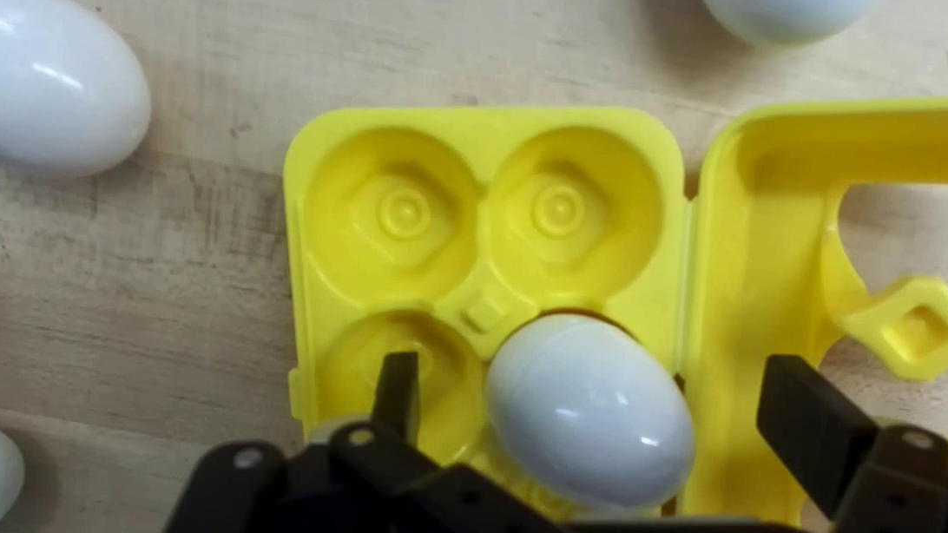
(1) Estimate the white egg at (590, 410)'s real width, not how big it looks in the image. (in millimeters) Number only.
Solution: 55
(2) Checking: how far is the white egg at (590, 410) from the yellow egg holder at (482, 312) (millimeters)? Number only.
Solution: 38
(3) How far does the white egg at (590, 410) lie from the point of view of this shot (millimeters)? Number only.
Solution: 151
